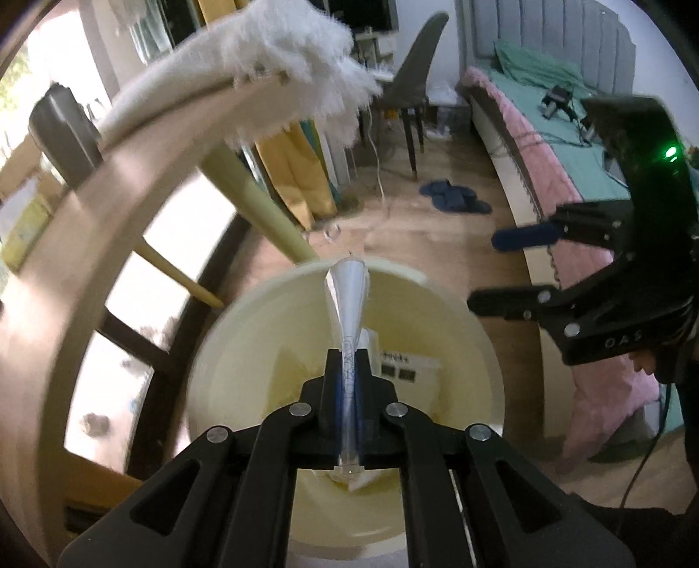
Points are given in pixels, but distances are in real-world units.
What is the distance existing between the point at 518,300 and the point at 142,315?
50.30 inches

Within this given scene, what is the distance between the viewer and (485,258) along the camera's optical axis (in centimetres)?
86.9

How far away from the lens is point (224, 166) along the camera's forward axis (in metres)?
0.26

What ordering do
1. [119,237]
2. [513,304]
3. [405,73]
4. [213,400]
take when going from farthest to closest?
[405,73] > [213,400] > [513,304] > [119,237]

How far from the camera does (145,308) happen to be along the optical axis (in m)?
0.95

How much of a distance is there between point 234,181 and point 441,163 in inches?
49.41

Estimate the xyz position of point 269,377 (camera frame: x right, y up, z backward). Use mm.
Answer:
(-73, -87, -239)

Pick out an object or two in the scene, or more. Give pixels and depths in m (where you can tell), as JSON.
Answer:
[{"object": "clear plastic bag", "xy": [347, 297]}, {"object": "pale yellow bin", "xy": [459, 306], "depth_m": 0.184}]

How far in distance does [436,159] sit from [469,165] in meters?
0.18

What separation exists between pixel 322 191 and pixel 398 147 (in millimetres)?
664

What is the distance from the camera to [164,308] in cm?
91.9

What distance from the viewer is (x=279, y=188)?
993 millimetres

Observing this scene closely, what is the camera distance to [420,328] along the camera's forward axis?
0.730ft

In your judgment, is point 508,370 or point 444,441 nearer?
point 444,441

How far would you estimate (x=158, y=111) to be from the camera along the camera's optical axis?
0.806 ft

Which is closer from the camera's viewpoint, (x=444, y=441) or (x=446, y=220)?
(x=444, y=441)

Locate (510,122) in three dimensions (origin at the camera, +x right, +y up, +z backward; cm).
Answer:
(59.5, 59.0, -70.5)

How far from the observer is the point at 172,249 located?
3.492 feet
